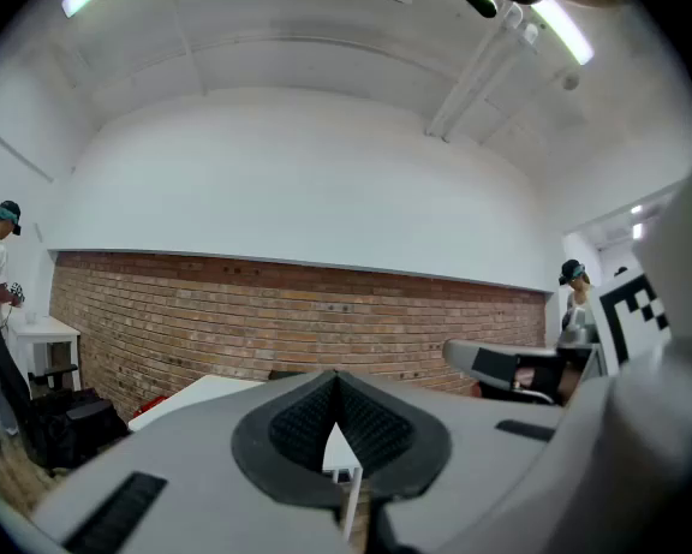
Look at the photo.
### How far away does the spot at (483, 267) sit from the point where this was shot? Answer in cm.
122 cm.

### From the camera's point of view, is the spot at (421, 133) or the spot at (410, 206) farther away?
The spot at (421, 133).

### Compute the depth of the spot at (464, 171) in camera coordinates. Answer in cm.
141 cm.

### How far off is the spot at (473, 191) from whoever took this picture? Answer in cm.
138 cm.

### In the actual world, the spot at (421, 133) is how far from the spot at (434, 319)? Answer in cm.
163 cm.

